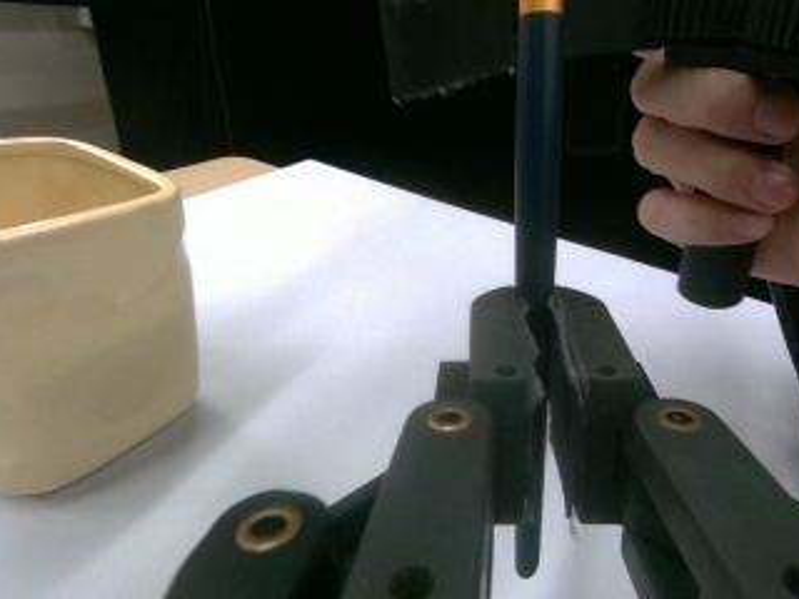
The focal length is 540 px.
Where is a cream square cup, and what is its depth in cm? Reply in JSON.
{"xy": [76, 353], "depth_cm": 18.4}
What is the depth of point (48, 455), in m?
0.192
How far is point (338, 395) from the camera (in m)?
0.283
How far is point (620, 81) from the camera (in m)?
0.155
